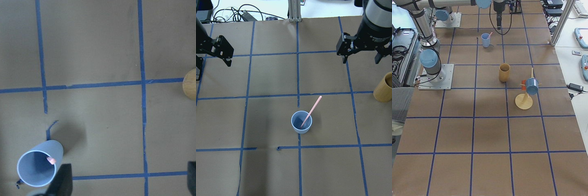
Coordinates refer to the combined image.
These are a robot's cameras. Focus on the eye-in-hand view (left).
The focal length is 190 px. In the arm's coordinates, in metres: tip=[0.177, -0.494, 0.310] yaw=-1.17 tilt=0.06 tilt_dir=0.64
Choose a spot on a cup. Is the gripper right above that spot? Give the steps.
Cup: at (39, 163)
Spot straight below the gripper: (121, 114)
Error right in the image: about -0.195 m
Error up in the image: about -0.104 m
Image right, in the arm's axes = (cos(yaw), sin(yaw)) = (cos(-1.17), sin(-1.17)) = (0.390, -0.921)
Image up, in the arm's axes = (-sin(yaw), cos(yaw)) = (0.921, 0.390)
Move = error right * image right + error up * image up = -0.195 * (0.390, -0.921) + (-0.104) * (0.921, 0.390) = (-0.172, 0.139) m
Goal = tip + move = (0.177, -0.494) + (-0.172, 0.139) = (0.005, -0.355) m
Length of the move = sqrt((-0.172)^2 + 0.139^2) = 0.221 m
Lined up (within 0.02 m)? 0.221 >= 0.02, so no
